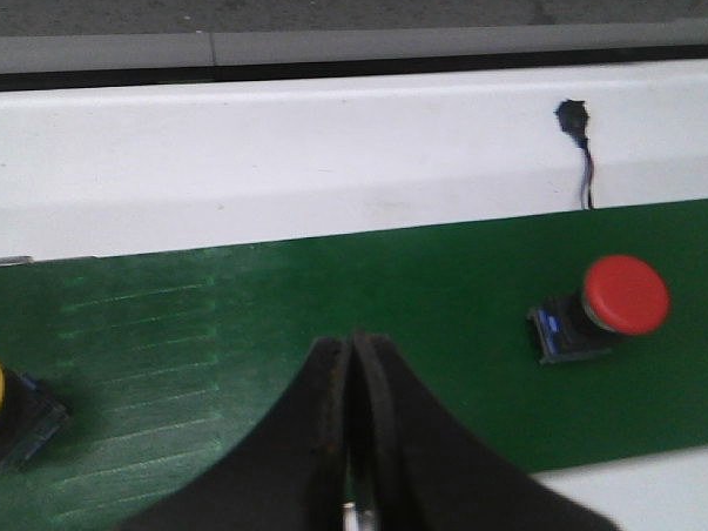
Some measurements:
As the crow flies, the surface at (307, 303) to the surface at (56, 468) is 5.7 in.
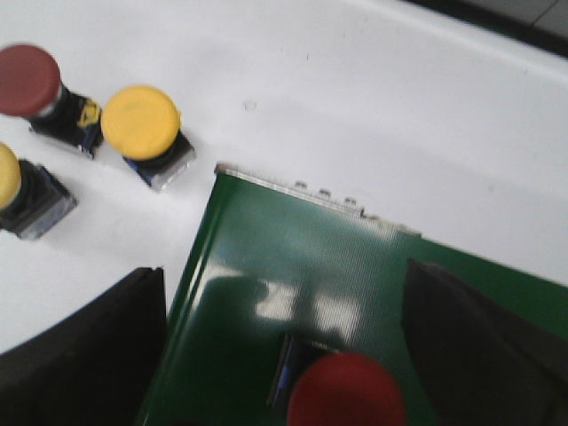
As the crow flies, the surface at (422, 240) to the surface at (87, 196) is 8.3 in.
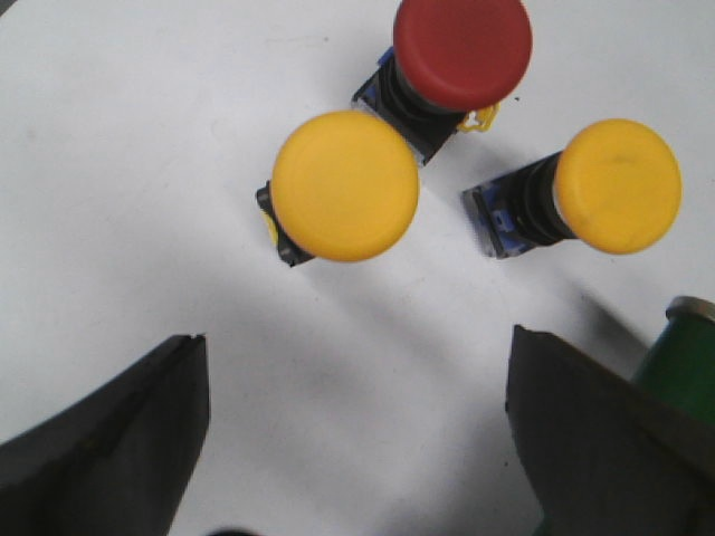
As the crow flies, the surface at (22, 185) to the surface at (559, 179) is 7.1 in.
